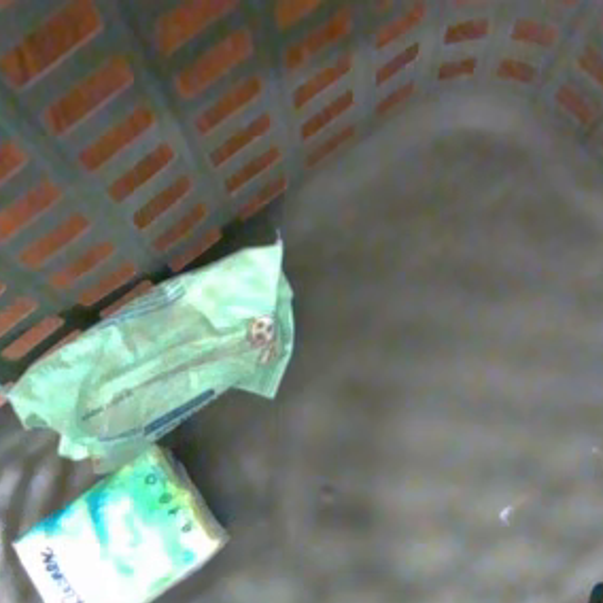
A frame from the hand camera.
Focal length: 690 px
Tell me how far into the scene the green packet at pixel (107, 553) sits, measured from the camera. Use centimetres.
27.7 cm.
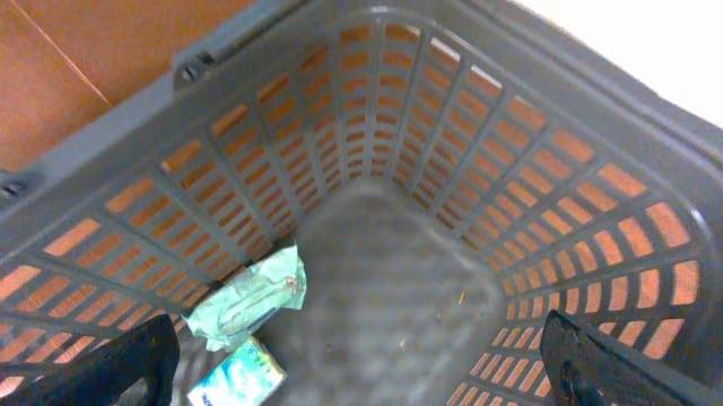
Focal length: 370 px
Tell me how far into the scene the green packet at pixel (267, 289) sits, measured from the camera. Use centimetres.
34.8 cm.
